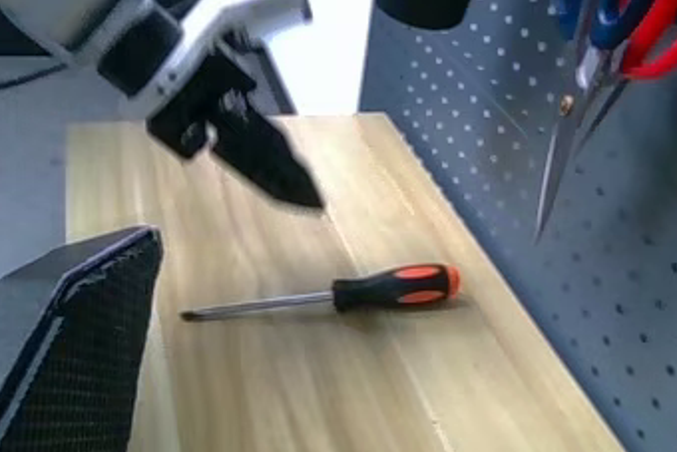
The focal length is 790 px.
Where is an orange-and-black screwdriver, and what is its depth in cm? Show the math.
Position in the image: (405, 287)
Edges: (182, 312), (459, 281)
Apparent span = √((459 − 182)² + (312 − 281)²) = 279 px
Actual span ≈ 18.0 cm
Distance from the camera = focal length × actual span ÷ apparent span = 790 × 18.0 ÷ 279 = 51.0 cm
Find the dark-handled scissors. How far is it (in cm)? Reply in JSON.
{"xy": [596, 18], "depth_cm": 35.1}
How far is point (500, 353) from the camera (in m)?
0.492
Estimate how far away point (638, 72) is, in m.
0.349
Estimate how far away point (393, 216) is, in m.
0.613
